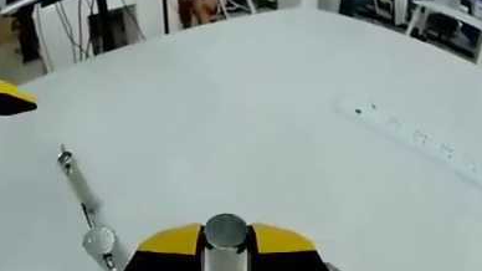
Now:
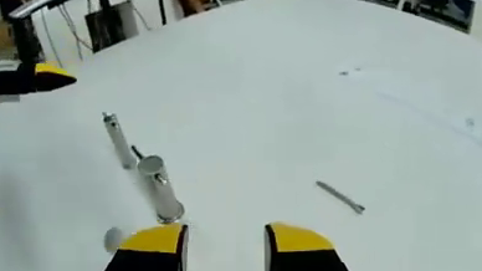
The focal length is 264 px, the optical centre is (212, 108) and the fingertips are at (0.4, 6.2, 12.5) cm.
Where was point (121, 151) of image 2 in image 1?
[79, 189]
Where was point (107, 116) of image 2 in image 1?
[63, 153]
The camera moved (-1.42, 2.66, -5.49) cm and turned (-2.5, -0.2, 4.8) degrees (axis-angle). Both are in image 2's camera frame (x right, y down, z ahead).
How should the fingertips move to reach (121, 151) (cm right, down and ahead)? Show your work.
In image 1: (79, 189)
Lens distortion: too large to triangulate
Depth ≈ 25.1 cm
Right of the camera ≈ -9.2 cm
Down from the camera ≈ 4.2 cm
From the fingertips = (right, down, depth) - fingertips = (-9.2, 4.2, 25.1) - (0.4, 6.2, 12.5) = (-9.6, -2.0, 12.6) cm
Between the fingers? no
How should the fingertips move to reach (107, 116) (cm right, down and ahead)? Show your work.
In image 1: (63, 153)
Lens distortion: too large to triangulate
Depth ≈ 23.3 cm
Right of the camera ≈ -9.9 cm
Down from the camera ≈ 0.7 cm
From the fingertips = (right, down, depth) - fingertips = (-9.9, 0.7, 23.3) - (0.4, 6.2, 12.5) = (-10.3, -5.5, 10.8) cm
Between the fingers? no
